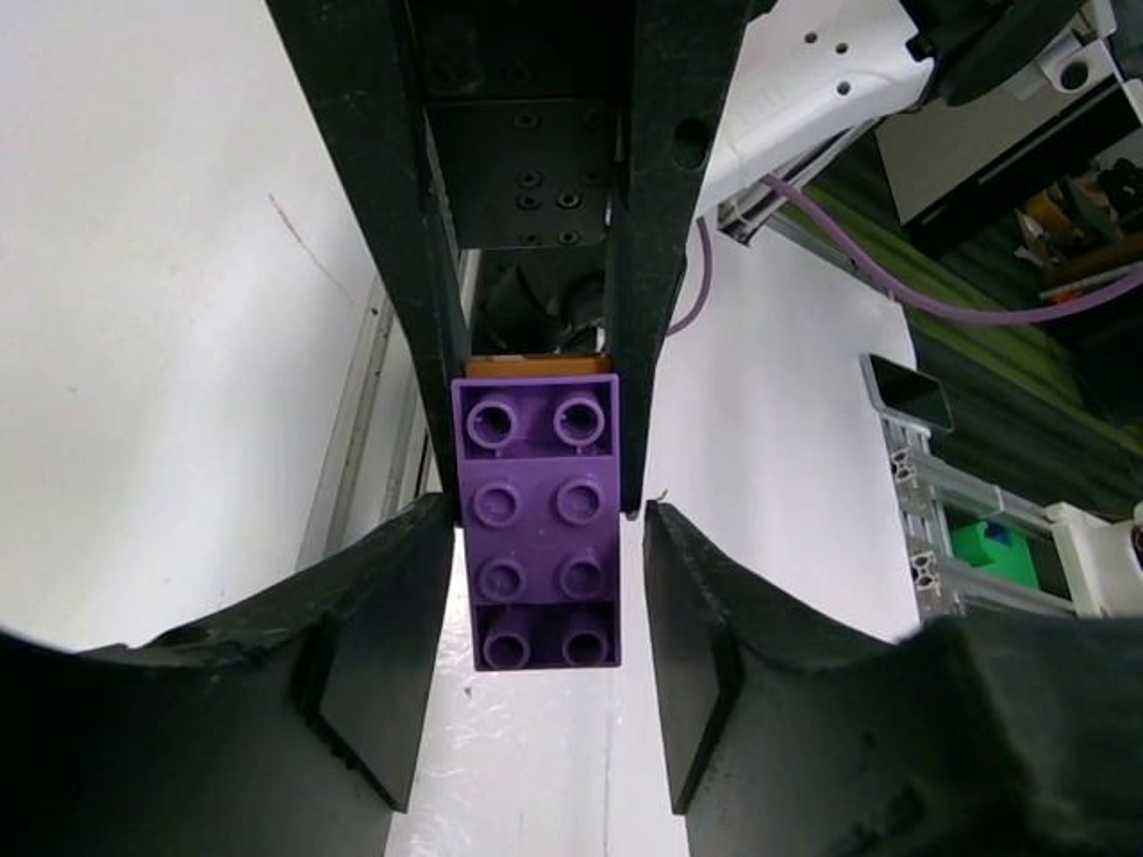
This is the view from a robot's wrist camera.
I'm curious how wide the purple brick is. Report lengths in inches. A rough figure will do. The span of the purple brick from edge to edge is 1 inch.
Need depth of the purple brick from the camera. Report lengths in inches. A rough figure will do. From where the picture was taken, the purple brick is about 5 inches away.
